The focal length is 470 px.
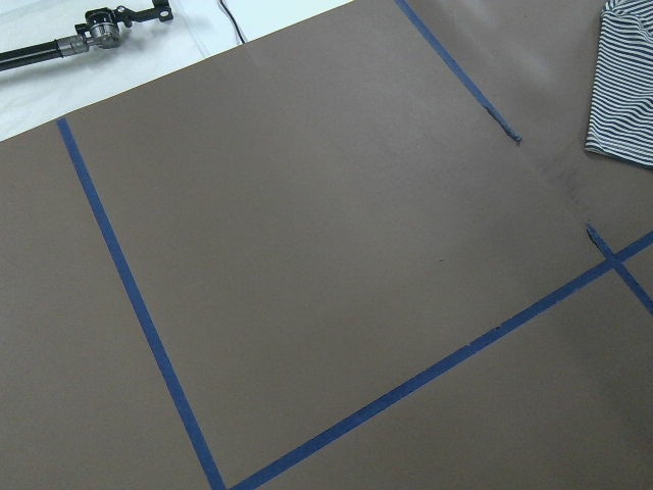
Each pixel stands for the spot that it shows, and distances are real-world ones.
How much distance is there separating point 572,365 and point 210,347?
1.027 feet

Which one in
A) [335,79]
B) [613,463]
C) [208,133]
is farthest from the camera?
[335,79]

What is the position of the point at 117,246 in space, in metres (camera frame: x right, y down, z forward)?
(-0.193, -0.001, 0.438)

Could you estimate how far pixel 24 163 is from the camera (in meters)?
0.466

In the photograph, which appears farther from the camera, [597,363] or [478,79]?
[478,79]

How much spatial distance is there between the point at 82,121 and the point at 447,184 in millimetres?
377

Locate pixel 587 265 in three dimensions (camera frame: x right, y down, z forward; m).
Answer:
(0.244, 0.017, 0.445)

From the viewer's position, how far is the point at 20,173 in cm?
46.2

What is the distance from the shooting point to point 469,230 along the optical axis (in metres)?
0.455

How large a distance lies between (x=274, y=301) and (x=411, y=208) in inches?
6.29

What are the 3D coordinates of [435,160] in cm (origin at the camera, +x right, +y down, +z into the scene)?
(11.0, -8.8, 48.3)

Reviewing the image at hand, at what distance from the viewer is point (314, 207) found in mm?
459

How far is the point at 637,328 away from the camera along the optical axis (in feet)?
1.394

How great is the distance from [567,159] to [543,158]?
26mm

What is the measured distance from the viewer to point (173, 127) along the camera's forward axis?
487 millimetres

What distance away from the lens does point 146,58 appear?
648 mm

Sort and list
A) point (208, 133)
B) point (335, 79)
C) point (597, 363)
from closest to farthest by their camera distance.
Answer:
point (597, 363)
point (208, 133)
point (335, 79)

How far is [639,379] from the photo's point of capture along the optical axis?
408 mm

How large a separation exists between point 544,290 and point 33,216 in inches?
18.92

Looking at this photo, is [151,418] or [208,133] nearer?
[151,418]

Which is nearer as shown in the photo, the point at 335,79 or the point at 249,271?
the point at 249,271

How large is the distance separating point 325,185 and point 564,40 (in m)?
0.339

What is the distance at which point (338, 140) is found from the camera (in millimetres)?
488
